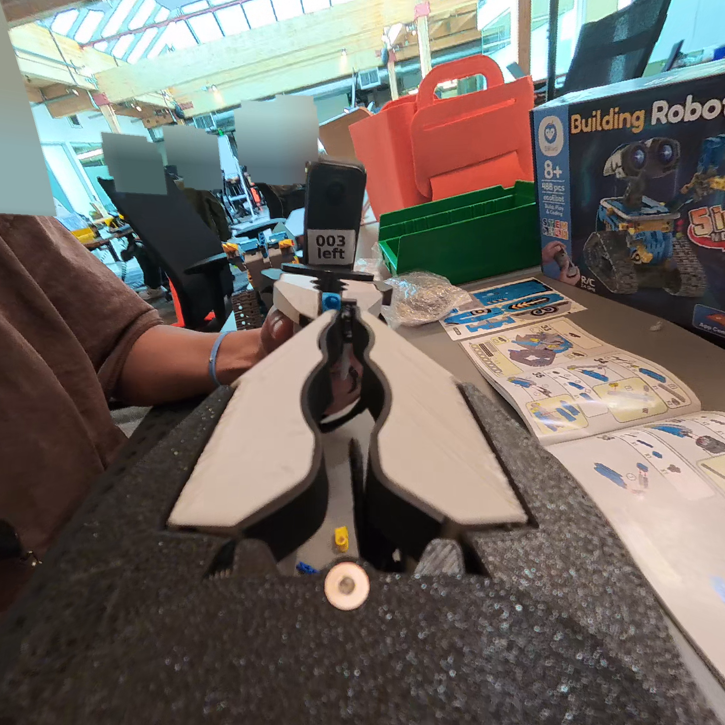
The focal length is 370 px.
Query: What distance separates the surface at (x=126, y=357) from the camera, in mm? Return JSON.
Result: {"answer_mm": 407}
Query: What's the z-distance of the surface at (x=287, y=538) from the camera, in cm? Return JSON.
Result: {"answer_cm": 7.2}
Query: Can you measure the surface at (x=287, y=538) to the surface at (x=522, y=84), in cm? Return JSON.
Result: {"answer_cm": 87.0}
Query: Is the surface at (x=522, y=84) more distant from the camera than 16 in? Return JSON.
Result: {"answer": true}
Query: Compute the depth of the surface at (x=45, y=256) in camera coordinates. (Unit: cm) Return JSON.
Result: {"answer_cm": 35.2}
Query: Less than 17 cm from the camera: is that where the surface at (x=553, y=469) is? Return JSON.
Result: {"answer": true}
